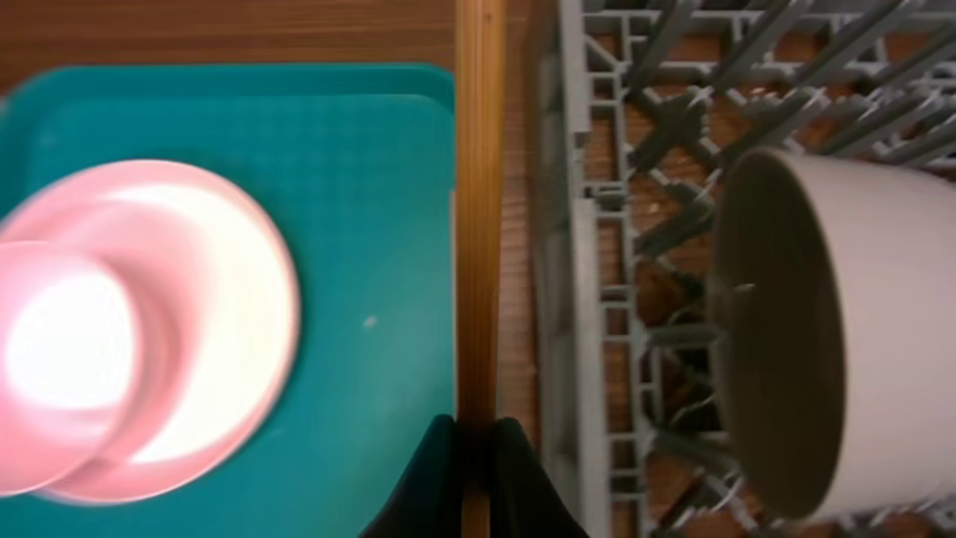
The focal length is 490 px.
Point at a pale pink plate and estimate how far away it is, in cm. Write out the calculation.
Pixel: (154, 215)
Endpoints: (131, 162), (186, 481)
Span in the image = sqrt((186 - 131)^2 + (481 - 162)^2) = 324 px
Physical span: about 18.2 cm
Distance = focal length * physical span / span in the image = 490 * 18.2 / 324 = 27.5 cm
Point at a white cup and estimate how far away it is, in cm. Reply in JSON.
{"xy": [834, 278], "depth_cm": 10.8}
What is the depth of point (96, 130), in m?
0.305
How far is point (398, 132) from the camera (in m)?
0.305
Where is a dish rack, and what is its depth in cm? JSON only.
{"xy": [675, 82], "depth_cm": 30.4}
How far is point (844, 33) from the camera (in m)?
0.259
